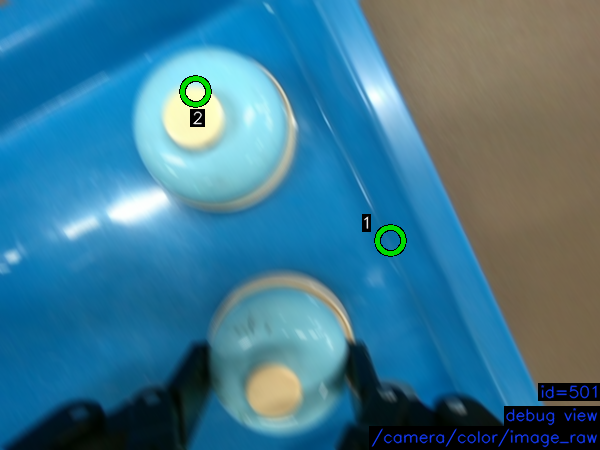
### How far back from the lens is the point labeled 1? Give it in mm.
160

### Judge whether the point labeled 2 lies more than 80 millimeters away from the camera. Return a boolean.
true

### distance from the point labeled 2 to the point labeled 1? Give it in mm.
99

